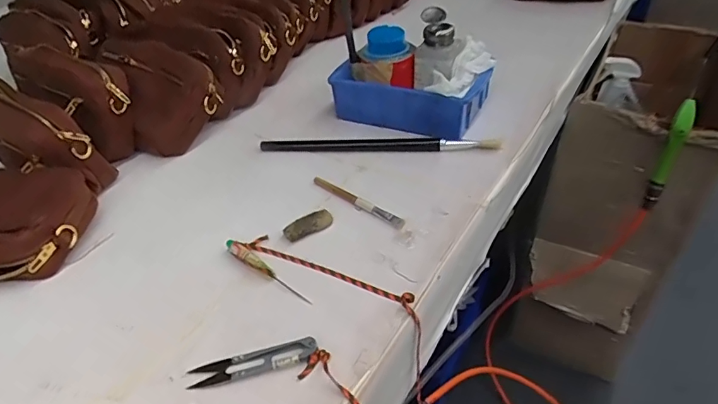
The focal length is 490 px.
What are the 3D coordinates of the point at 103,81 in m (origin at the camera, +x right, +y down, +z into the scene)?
(-0.308, -0.145, 0.588)

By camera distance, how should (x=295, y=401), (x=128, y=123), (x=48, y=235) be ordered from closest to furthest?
(x=295, y=401) → (x=48, y=235) → (x=128, y=123)

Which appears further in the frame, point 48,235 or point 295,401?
point 48,235

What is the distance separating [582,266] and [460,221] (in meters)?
0.60

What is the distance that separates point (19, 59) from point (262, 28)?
1.076ft

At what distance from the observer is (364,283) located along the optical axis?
0.45 metres

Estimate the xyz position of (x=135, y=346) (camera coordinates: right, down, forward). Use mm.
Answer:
(-188, 121, 410)

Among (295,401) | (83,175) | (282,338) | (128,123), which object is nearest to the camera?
(295,401)

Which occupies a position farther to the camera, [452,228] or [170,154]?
[170,154]

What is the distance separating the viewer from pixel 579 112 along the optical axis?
75.8 cm

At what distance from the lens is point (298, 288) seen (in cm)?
44.7

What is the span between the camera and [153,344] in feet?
1.35

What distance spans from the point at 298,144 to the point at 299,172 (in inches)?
1.86

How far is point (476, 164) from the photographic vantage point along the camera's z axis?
1.948 feet

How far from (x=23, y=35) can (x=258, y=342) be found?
2.269ft

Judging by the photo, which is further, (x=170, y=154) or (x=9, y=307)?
(x=170, y=154)

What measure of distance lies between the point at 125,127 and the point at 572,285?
0.87 metres

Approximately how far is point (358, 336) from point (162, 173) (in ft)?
1.18

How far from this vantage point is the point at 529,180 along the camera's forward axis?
0.75 m

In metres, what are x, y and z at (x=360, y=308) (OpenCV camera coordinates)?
(0.001, 0.092, 0.422)

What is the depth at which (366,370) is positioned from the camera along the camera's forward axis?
38.0cm

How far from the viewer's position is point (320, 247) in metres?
0.49

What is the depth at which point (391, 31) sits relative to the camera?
0.69 metres
